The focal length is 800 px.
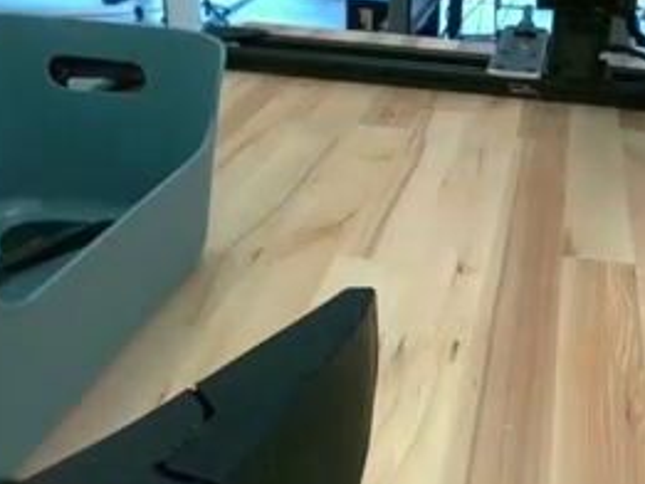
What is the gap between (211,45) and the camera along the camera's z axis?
1.462ft

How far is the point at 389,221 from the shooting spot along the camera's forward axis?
20.09 inches

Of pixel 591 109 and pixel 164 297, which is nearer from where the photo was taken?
pixel 164 297

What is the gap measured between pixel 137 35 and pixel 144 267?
14.9 cm

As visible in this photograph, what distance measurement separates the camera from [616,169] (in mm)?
573

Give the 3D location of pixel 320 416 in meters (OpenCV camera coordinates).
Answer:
(0.000, 0.017, 0.082)

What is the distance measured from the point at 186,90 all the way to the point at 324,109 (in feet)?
0.802

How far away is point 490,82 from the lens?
725 mm

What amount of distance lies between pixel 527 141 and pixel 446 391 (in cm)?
31.9

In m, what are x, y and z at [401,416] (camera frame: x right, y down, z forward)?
(0.035, 0.075, 0.352)

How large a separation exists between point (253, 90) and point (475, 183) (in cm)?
26.6

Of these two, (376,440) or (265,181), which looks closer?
(376,440)

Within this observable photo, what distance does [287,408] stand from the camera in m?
0.075

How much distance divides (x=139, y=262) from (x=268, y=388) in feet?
1.034

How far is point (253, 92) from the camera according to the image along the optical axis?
73.2cm

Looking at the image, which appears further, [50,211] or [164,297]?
[50,211]

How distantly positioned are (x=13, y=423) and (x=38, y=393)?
1.4cm

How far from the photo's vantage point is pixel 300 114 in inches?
26.79

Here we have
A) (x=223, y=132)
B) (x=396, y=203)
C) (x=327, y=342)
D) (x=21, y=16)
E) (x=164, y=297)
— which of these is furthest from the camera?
(x=223, y=132)

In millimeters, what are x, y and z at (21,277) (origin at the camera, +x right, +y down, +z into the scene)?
(-153, 17, 458)

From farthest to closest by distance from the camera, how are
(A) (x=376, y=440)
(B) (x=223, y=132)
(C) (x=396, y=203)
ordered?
(B) (x=223, y=132), (C) (x=396, y=203), (A) (x=376, y=440)

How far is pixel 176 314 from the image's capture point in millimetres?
427

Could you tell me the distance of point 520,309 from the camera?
41.8 cm
